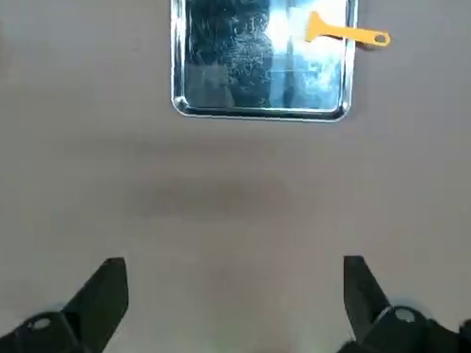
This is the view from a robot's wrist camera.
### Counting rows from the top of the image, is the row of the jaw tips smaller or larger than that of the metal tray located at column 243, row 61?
Larger.

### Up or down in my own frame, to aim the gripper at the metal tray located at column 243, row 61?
Up.

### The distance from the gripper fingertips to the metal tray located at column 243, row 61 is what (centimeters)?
42.6 centimetres.

